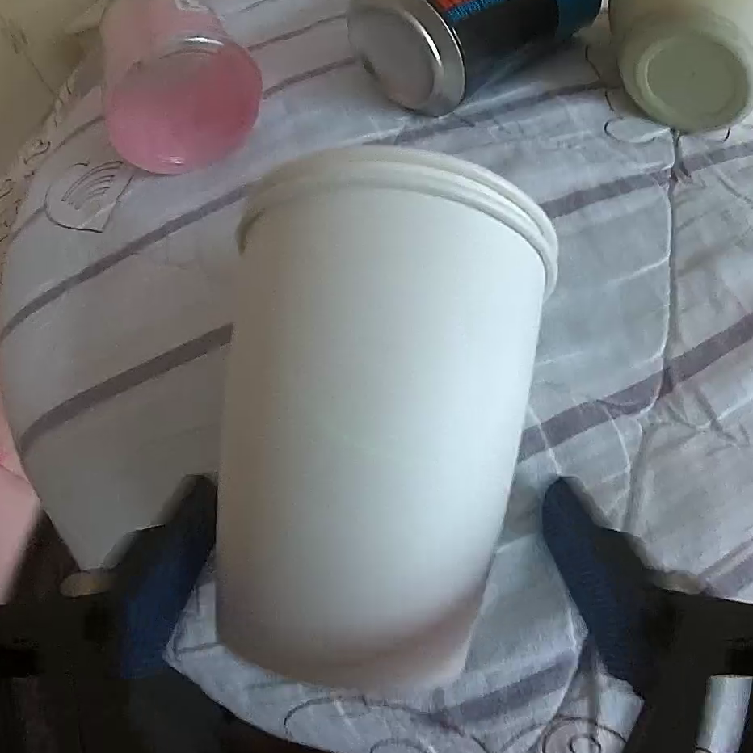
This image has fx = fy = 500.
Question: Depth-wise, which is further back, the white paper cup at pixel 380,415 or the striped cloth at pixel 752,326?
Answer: The striped cloth.

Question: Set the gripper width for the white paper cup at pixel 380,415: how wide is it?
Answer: ~5.7 cm.

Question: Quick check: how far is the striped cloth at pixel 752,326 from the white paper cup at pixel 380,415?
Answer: ~12.3 cm.

